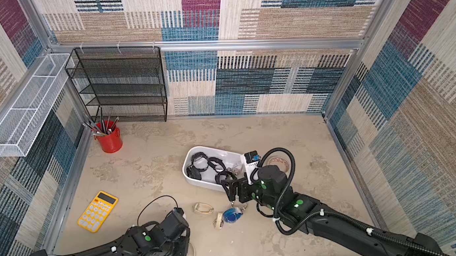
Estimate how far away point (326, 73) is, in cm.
109.3
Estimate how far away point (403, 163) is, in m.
0.814
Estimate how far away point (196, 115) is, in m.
1.263
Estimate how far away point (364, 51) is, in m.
0.971
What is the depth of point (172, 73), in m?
1.083
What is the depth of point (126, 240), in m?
0.586
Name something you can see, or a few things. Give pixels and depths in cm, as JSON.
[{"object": "black rugged watch thin strap", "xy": [200, 160], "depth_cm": 106.8}, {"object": "black chunky digital watch", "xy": [192, 172], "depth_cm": 96.2}, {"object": "black wire mesh shelf", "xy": [123, 83], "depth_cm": 112.1}, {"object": "blue transparent watch", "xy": [231, 215], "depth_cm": 85.4}, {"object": "red pen cup", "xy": [112, 143], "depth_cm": 110.3}, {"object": "pens in cup", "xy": [101, 129], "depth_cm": 106.8}]
